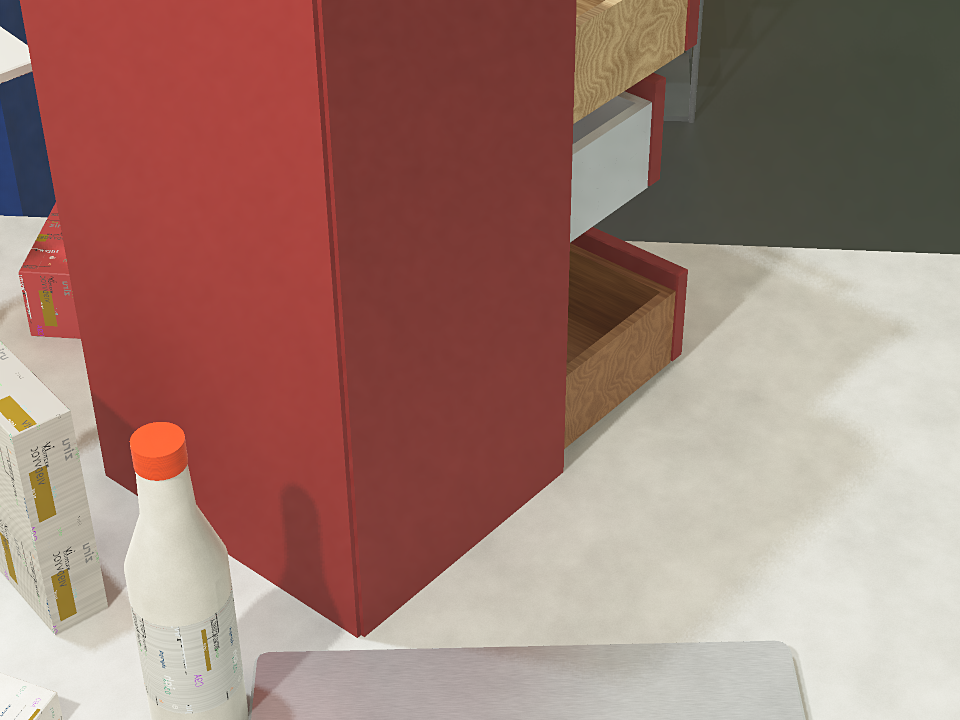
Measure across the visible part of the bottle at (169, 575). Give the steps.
True span ≈ 5.9 cm
Edge pixels: (126, 581), (229, 567)
Span in the image = √((229 - 126)² + (581 - 567)²) = 104 px
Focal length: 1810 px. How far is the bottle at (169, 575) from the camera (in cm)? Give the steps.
Distance from the camera = focal length × true span / span in the image = 1810 × 5.9 / 104 = 102.7 cm
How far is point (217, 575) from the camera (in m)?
1.04
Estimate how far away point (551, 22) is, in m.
1.07
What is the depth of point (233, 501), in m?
1.21
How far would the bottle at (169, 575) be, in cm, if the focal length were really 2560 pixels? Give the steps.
Distance from the camera = focal length × true span / span in the image = 2560 × 5.9 / 104 = 145.2 cm
